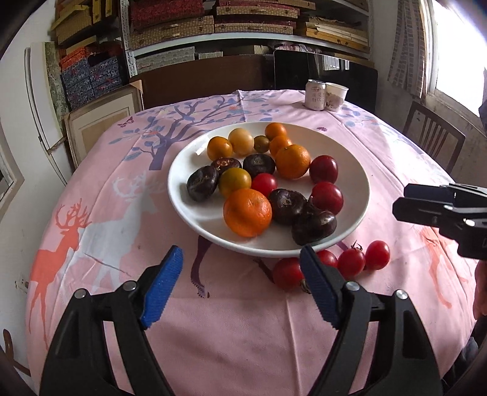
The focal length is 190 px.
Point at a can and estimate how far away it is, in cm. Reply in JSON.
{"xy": [315, 95], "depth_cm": 45.2}
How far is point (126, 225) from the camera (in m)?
0.203
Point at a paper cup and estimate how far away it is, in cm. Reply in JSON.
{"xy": [335, 92], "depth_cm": 43.6}
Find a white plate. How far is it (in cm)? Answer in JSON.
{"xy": [203, 217], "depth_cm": 19.6}
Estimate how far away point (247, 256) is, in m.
0.175
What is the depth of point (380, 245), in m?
0.144
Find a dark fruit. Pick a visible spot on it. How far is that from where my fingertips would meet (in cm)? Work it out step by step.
Where the fingertips would meet: pixel (240, 249), depth ≈ 13.1 cm
Dark fruit: pixel (201, 183), depth ≈ 20.0 cm
Forward = object depth - fingertip depth = 20.0 - 13.1 = 6.9 cm
Right of the fingertips ≈ -4.2 cm
Down from the fingertips ≈ -5.3 cm
Total distance = √(forward² + right² + down²) = √(6.9² + (-4.2)² + (-5.3)²) = 9.7 cm
